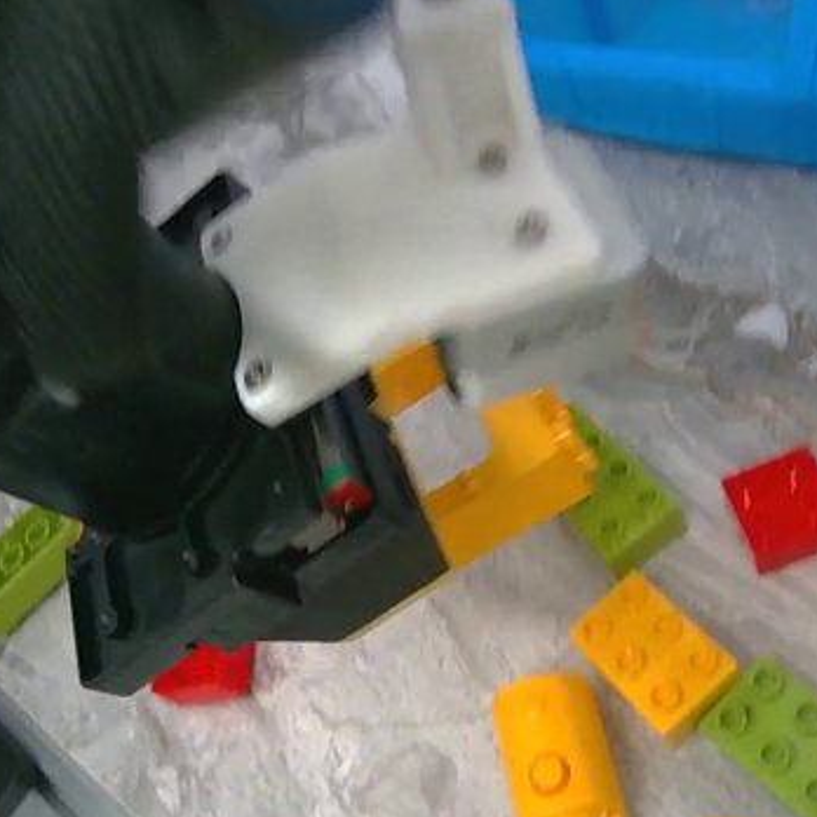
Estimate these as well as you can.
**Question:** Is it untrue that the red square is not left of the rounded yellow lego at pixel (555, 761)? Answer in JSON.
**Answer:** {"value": "no"}

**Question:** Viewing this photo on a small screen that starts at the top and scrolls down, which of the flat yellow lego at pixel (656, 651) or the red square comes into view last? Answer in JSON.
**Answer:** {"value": "the flat yellow lego"}

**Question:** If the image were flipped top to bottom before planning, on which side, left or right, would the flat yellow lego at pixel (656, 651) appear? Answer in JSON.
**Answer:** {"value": "right"}

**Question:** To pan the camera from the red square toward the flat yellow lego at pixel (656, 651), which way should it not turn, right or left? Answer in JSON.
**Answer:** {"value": "right"}

